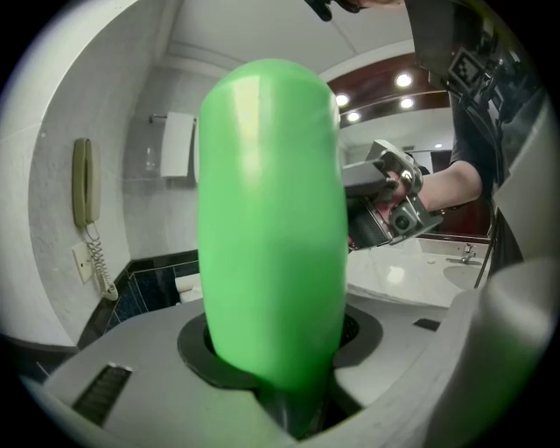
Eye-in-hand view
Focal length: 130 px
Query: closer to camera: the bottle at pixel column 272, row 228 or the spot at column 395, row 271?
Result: bottle at pixel column 272, row 228
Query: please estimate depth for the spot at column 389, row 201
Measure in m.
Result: 0.137
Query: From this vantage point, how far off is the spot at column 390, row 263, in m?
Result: 0.586
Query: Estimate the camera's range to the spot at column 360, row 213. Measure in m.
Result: 0.153
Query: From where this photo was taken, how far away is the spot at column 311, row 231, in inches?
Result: 1.9
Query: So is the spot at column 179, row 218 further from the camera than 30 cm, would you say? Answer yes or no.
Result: yes
